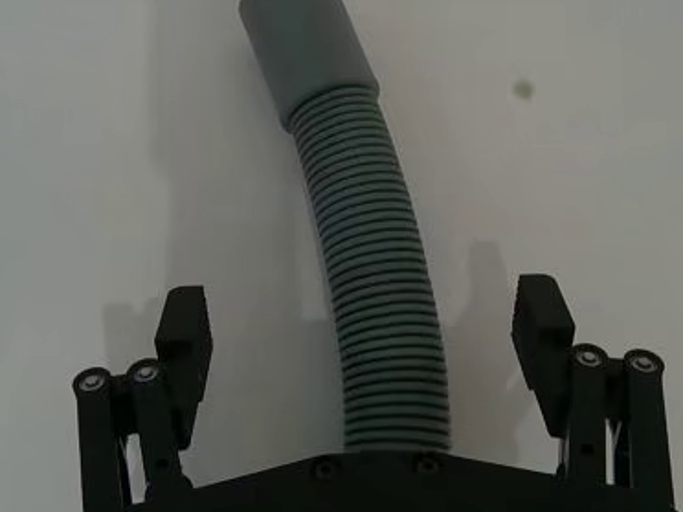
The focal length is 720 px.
### Camera-wise, point (125, 15) or the plain hollow cuff at (303, 35), which is closer?
The plain hollow cuff at (303, 35)

### Camera-wise, point (384, 210) or point (54, 122), which is closer?
Point (384, 210)

### I'd like the distance from the camera to point (32, 222).
7.5 inches

